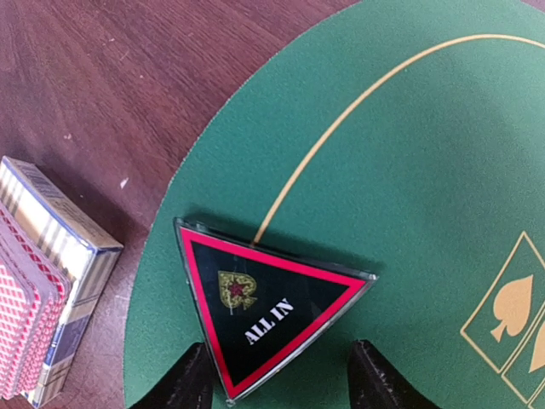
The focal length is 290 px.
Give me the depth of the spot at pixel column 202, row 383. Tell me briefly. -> It's roughly 6.6cm from the lens.
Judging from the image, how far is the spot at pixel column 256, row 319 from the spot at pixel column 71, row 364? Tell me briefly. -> I get 9.4cm.
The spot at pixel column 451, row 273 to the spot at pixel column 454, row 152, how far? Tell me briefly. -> Approximately 4.8cm.
